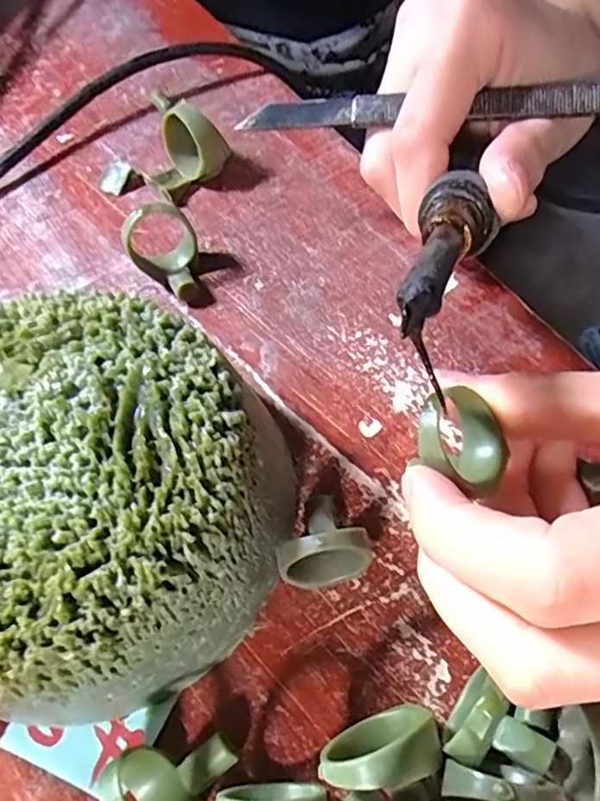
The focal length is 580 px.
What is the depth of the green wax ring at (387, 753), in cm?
13.1
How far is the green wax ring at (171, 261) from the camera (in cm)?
19.9
